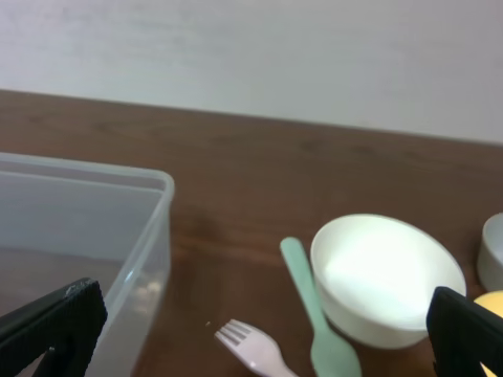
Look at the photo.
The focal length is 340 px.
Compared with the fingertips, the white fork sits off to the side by 0.8 cm to the left.
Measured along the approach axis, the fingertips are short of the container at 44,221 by 19.3 cm.
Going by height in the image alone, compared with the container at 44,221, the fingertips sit lower.
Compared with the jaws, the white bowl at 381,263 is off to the right.
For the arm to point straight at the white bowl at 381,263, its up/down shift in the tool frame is 13.0 cm down.
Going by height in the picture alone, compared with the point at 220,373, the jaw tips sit higher.
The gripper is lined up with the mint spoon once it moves 5.3 cm to the right and 14.4 cm down.
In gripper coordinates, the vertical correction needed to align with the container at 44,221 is 8.4 cm down.
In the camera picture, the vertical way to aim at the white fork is down.
